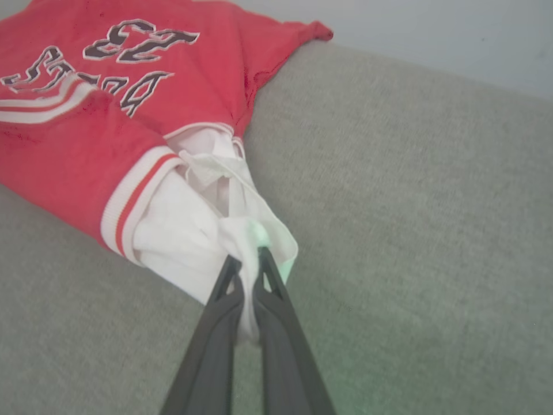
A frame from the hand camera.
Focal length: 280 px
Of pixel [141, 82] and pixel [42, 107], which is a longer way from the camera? Pixel [141, 82].
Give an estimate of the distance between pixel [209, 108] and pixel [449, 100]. 0.186m.
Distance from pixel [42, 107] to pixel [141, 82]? 0.073m.
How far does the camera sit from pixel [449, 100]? 0.238m.
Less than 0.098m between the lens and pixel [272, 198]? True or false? False.
